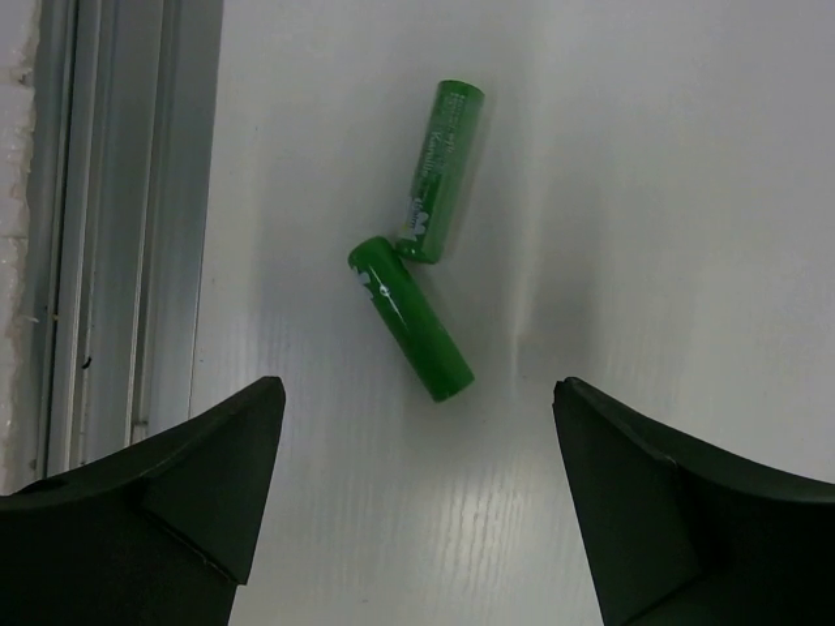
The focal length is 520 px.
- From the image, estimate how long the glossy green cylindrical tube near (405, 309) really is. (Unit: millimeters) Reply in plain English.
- I make the glossy green cylindrical tube near (405, 309) about 66 mm.
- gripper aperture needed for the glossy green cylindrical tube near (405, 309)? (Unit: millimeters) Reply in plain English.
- Around 17 mm across.
